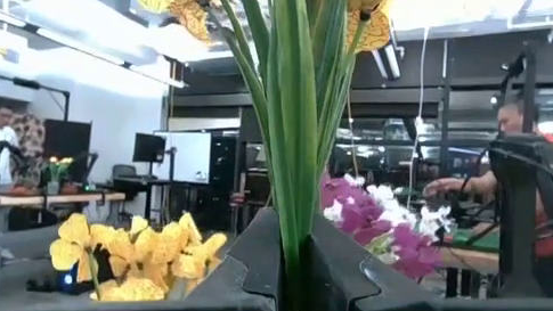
The spot at (462, 79) is at a depth of 447 centimetres.
Looking at the spot at (75, 209) and the spot at (5, 40), the camera sits closer to the spot at (75, 209).
Looking through the camera, the spot at (7, 294) is about 288 centimetres away.
